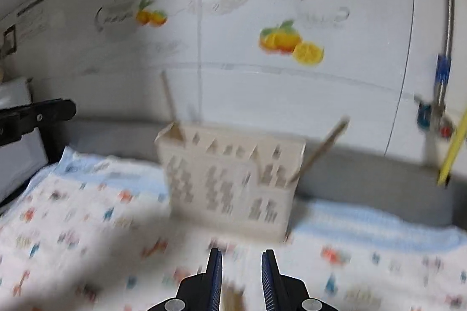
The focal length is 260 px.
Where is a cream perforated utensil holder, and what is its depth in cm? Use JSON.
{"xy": [231, 180], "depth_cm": 32.8}
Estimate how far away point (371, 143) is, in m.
0.391
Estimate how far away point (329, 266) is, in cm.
34.5
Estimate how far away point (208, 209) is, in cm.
37.5
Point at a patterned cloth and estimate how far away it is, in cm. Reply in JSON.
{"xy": [71, 226], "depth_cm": 39.1}
